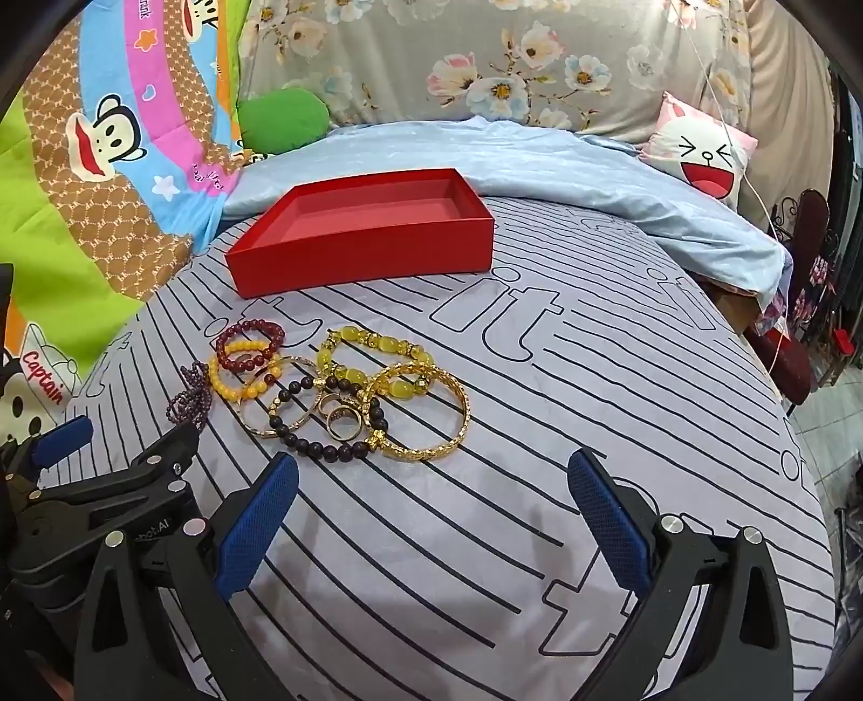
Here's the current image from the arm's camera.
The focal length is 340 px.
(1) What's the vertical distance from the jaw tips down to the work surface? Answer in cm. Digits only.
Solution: 3.1
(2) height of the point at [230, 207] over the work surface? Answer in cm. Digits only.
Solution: 3.0
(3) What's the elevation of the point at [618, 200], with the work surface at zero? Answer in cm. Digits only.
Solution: 2.0
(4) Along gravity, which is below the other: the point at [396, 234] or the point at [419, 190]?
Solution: point at [419, 190]
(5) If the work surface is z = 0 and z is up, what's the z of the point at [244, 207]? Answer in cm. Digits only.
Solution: 2.4
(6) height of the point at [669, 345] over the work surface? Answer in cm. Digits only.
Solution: 0.0
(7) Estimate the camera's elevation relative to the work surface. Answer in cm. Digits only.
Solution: 14.9
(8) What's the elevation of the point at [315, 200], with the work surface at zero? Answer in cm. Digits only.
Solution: 1.9
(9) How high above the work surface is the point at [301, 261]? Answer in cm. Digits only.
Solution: 2.9
